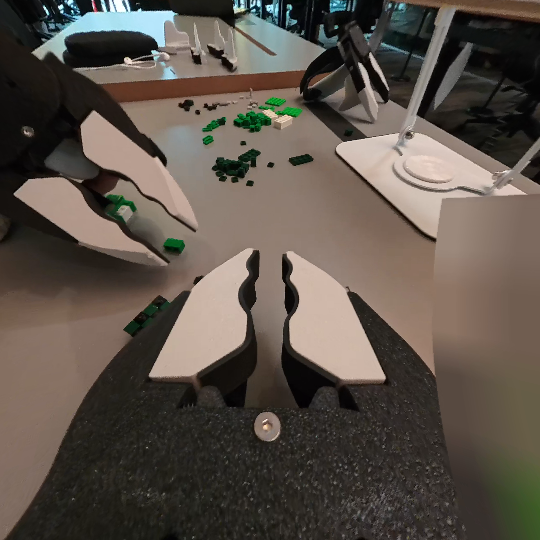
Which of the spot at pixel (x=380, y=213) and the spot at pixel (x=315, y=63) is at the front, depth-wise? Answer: The spot at pixel (x=380, y=213)
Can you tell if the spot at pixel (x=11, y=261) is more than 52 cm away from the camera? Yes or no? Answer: No
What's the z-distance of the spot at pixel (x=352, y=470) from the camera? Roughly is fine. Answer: Roughly 4 cm
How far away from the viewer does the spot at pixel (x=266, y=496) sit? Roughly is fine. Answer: Roughly 4 cm
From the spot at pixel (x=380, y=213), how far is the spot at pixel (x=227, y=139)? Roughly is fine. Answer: Roughly 26 cm
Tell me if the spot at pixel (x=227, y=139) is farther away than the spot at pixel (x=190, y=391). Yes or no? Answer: Yes
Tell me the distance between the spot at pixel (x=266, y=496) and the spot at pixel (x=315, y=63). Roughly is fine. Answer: Roughly 56 cm
